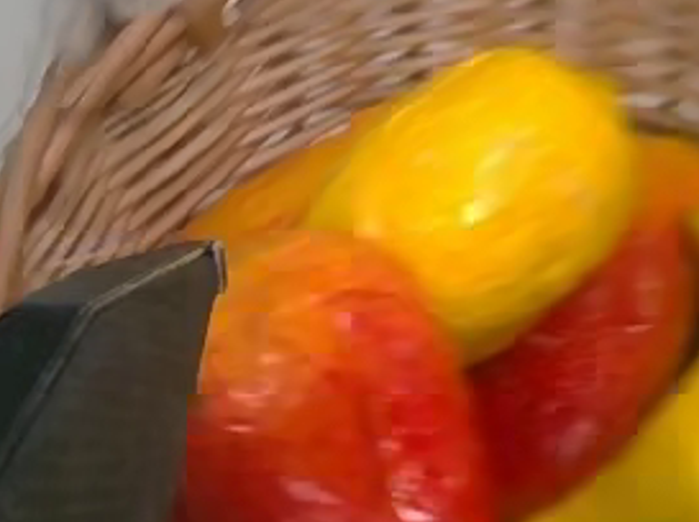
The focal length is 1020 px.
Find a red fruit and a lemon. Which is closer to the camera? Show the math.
Red fruit: at (339, 449), depth ≈ 15.0 cm
Lemon: at (477, 177), depth ≈ 18.6 cm
Comparison: 15.0 < 18.6
Closer to the camera: red fruit
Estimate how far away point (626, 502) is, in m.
0.16
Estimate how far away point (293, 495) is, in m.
0.15
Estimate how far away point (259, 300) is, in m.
0.16
